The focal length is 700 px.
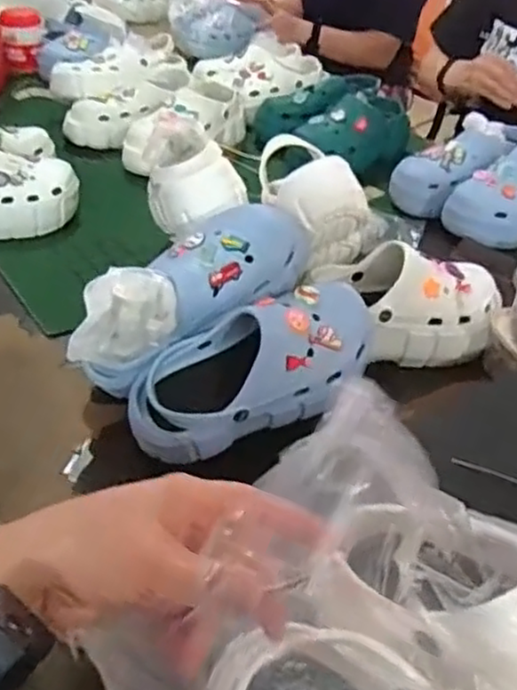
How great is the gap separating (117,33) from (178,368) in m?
0.933

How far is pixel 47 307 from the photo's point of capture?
0.943 m

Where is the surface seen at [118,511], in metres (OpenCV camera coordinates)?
(-0.064, 0.075, 0.318)

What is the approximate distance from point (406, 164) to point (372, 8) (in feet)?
2.682

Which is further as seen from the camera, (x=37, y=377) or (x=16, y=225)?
(x=16, y=225)

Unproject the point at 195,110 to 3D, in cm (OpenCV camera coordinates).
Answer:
(-10.7, -39.3, 117.1)

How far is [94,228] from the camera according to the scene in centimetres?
102.7

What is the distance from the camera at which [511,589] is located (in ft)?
1.109

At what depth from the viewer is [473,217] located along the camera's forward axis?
105.8 cm

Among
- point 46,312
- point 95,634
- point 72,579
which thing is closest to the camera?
point 72,579

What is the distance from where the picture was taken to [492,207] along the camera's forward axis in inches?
41.28

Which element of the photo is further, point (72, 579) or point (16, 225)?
point (16, 225)

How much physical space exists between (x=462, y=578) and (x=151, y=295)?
1.314 feet

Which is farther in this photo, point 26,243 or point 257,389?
point 26,243

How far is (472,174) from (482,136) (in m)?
0.073

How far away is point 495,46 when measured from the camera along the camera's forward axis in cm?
133.3

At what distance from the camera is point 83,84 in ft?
4.061

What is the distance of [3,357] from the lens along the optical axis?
858 millimetres

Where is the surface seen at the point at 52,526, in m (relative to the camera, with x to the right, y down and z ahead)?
(-0.093, 0.081, 0.314)

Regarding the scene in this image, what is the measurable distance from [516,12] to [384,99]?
1.001 ft

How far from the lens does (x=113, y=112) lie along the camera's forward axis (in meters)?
1.200

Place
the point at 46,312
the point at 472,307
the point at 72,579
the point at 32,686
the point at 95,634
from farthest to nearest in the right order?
the point at 46,312 > the point at 472,307 > the point at 32,686 > the point at 95,634 > the point at 72,579

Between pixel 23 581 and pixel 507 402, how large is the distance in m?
0.513
